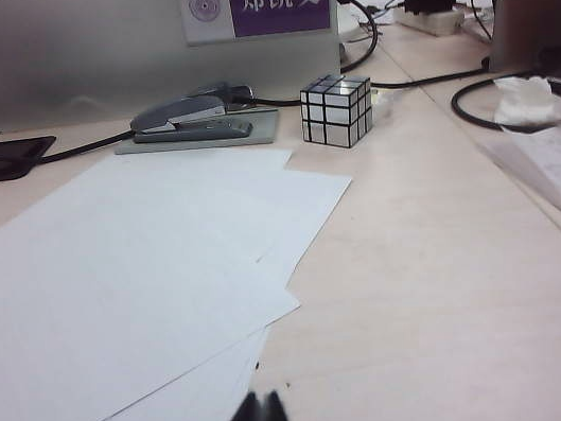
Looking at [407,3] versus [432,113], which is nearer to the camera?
[432,113]

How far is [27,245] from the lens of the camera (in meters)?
0.417

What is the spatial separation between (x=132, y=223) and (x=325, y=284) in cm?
19.1

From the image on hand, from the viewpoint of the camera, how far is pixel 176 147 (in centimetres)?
55.1

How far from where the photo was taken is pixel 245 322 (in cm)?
30.8

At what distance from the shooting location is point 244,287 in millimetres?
336

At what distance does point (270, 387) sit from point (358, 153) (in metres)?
0.288

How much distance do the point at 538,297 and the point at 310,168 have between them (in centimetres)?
24.4

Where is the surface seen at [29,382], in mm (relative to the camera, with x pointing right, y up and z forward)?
(-146, -100, 290)

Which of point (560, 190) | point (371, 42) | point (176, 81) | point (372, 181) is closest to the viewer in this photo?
point (560, 190)

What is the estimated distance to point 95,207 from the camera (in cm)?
45.9

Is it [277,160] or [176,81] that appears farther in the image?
[176,81]

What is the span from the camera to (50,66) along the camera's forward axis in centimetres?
62.2

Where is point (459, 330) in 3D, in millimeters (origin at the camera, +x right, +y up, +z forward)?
(106, -71, 280)

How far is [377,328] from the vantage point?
0.952ft

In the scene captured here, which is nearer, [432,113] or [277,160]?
[277,160]

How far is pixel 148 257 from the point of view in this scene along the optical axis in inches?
15.04

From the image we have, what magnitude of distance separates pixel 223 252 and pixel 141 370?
4.43 inches

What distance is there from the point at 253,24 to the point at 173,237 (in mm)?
320

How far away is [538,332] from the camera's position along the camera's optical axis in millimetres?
272

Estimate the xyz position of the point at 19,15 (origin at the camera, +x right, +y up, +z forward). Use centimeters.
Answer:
(-30.6, 23.0, 58.7)

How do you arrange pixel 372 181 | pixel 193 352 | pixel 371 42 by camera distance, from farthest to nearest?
pixel 371 42, pixel 372 181, pixel 193 352

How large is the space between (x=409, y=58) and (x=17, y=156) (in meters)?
0.560
